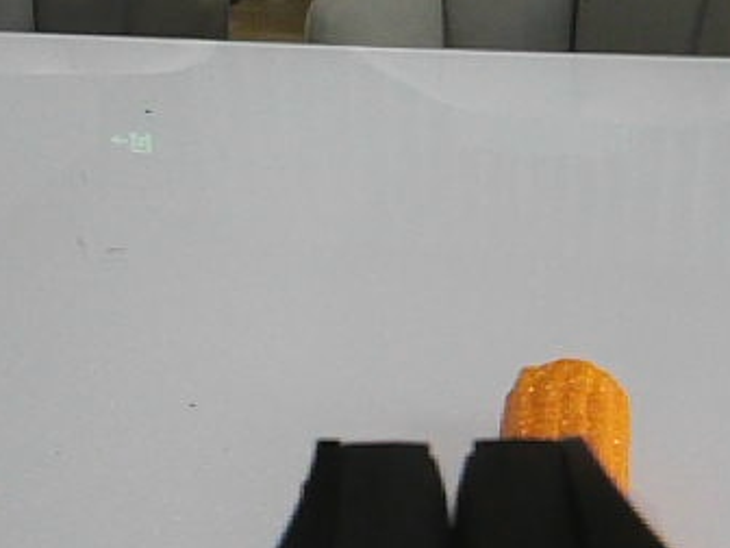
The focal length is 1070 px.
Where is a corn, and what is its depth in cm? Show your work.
Position in the image: (568, 396)
Opposite edges: (513, 385), (628, 436)
Span in the image = √((628 - 513)² + (436 - 385)²) = 126 px
Actual span ≈ 4.5 cm
Distance = focal length · actual span / span in the image = 1070 · 4.5 / 126 = 38.2 cm
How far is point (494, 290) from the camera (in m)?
0.531
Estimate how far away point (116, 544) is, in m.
0.368
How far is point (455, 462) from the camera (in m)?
0.409
